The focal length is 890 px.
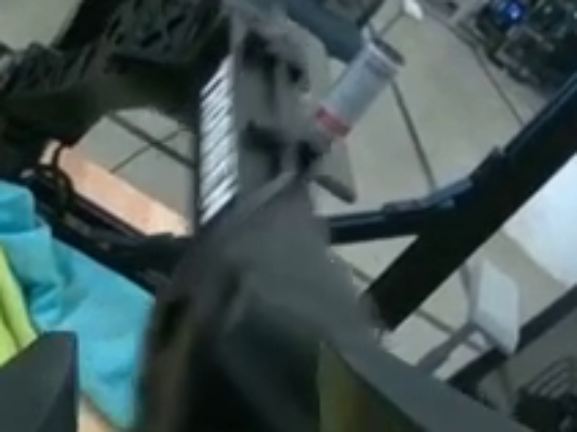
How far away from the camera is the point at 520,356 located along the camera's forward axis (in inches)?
75.17

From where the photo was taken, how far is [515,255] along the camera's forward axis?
408.6cm

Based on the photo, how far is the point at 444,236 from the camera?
2.618 ft

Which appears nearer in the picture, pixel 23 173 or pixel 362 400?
pixel 362 400

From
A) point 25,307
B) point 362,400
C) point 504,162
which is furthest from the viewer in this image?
point 504,162

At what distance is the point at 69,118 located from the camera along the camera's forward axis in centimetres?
69.9

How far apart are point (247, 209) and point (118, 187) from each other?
0.64 m

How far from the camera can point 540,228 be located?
425.0 centimetres

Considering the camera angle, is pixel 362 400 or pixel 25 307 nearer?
pixel 362 400

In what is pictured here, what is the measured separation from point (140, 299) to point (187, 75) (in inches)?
13.98

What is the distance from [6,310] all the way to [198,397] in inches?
17.05

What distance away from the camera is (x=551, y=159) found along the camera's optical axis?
75.8cm

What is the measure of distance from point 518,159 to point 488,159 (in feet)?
0.08

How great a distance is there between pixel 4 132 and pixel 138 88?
10.96 inches

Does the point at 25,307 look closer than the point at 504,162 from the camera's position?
Yes

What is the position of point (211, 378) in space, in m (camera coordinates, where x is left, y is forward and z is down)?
(0.023, 0.259, 0.047)

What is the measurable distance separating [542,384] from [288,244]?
5.527ft

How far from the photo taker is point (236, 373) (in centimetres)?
25.8

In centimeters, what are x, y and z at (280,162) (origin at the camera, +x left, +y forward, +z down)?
(0.5, 35.8, -2.1)

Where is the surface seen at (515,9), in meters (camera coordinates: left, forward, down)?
(-1.117, 4.782, -1.049)

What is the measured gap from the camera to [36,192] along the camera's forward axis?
0.79 m

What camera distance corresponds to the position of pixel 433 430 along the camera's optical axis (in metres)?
0.08

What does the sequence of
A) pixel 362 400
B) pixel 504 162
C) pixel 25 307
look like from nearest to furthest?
pixel 362 400, pixel 25 307, pixel 504 162
